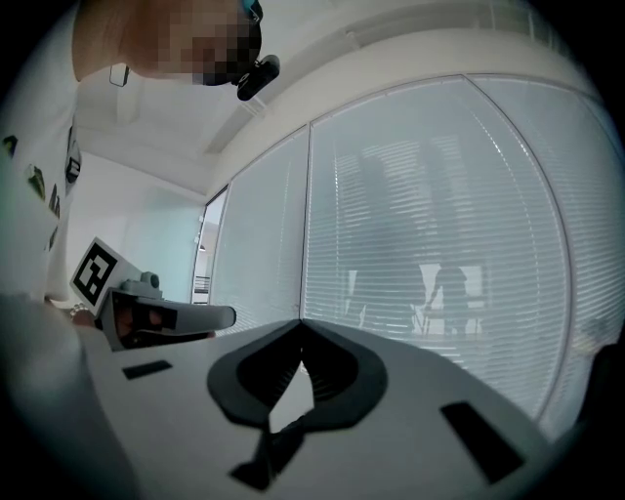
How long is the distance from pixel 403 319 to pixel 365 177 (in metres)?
0.565

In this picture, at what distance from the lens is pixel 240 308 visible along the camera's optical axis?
34.92 inches

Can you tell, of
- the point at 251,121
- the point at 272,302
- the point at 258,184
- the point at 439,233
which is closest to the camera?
the point at 439,233

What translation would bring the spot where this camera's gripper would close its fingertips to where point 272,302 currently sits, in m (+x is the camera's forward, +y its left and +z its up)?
(0.628, 0.200, -0.234)

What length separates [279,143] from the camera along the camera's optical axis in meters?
1.016

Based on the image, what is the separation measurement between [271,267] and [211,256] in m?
0.938

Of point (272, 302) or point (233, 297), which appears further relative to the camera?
point (233, 297)

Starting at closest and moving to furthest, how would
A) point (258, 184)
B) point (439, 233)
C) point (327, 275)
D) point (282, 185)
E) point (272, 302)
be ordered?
point (439, 233), point (327, 275), point (272, 302), point (282, 185), point (258, 184)

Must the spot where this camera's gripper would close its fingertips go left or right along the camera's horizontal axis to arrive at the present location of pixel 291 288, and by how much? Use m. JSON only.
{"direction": "left", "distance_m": 0.092}

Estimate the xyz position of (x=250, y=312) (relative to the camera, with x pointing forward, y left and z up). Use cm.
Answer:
(82.2, 37.9, -40.1)

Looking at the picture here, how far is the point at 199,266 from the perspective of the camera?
5.816ft

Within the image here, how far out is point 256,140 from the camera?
4.230 feet

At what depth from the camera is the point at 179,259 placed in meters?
1.602

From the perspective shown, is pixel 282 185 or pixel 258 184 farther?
pixel 258 184

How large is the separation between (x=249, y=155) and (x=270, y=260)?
1.173 meters

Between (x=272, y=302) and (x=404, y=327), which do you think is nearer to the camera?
(x=404, y=327)

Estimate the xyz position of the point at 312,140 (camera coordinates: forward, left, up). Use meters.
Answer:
(0.809, -0.004, 0.676)

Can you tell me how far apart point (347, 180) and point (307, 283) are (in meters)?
0.498

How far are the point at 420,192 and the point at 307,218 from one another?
0.495 m

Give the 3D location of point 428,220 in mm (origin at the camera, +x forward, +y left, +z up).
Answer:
(416, -388, 92)

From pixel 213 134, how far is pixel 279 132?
1.530m

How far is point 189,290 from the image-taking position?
1651mm

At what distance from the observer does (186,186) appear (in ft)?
5.824

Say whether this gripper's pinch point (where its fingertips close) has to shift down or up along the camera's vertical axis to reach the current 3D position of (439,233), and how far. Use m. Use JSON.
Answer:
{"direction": "up", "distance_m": 0.097}

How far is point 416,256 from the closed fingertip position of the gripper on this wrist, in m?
0.470

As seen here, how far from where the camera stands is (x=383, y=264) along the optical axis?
481mm

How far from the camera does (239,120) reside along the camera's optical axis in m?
1.635
